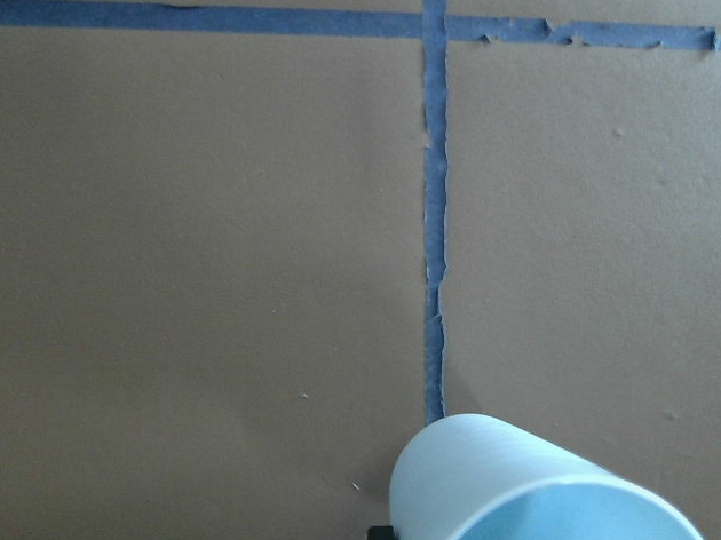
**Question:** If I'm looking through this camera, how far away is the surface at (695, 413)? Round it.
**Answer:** 24 centimetres

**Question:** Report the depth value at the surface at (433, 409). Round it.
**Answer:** 22 centimetres

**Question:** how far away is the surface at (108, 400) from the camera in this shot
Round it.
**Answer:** 20 centimetres

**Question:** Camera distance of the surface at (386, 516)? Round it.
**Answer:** 22 centimetres

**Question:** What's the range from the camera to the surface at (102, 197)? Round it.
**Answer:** 20 centimetres

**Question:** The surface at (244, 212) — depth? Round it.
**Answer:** 20 centimetres

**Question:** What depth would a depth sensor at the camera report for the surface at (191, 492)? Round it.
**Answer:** 21 centimetres

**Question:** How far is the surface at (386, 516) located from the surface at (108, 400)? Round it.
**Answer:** 12 centimetres

